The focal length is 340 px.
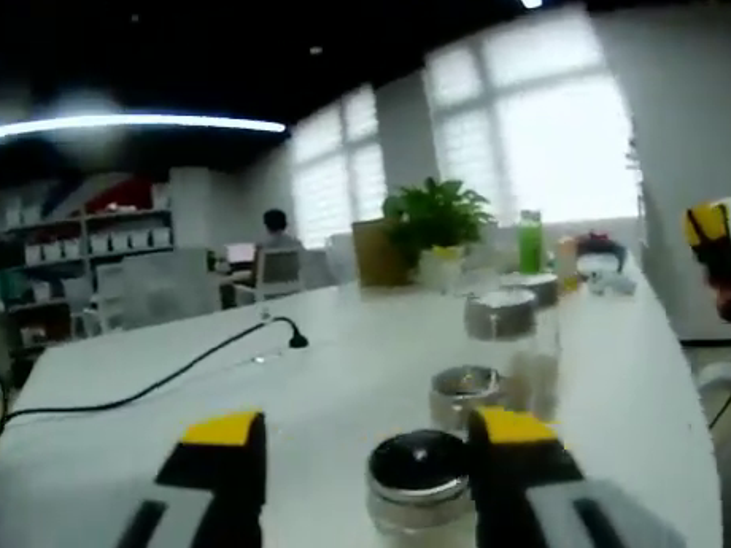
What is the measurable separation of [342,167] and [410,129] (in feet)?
3.47

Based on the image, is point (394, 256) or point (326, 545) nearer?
point (326, 545)

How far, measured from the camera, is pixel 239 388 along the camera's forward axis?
0.41 m

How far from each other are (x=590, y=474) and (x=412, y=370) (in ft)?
0.92

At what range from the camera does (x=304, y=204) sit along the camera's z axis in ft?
14.45

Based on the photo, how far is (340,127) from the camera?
370.7 centimetres

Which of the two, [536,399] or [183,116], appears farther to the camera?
[183,116]

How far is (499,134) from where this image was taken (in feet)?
7.87

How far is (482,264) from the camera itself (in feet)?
4.31

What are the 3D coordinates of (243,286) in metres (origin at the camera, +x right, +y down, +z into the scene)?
(-1.051, 0.112, 2.745)

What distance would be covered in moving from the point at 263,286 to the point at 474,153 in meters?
2.08

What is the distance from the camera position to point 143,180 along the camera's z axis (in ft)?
13.75

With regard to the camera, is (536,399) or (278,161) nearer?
(536,399)

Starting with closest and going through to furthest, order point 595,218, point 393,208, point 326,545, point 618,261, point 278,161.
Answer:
point 326,545 → point 618,261 → point 393,208 → point 595,218 → point 278,161

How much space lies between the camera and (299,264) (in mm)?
2640

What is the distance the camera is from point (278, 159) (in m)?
4.75

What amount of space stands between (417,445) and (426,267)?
3.227 ft

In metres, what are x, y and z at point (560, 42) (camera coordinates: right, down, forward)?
(1.526, -1.814, 1.796)

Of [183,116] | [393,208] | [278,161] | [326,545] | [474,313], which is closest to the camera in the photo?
[326,545]

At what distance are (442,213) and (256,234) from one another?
489.4 cm

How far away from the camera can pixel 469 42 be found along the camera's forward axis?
235.7 centimetres

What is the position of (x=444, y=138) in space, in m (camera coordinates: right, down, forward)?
(0.712, -1.224, 2.786)

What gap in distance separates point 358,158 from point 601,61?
8.892 feet
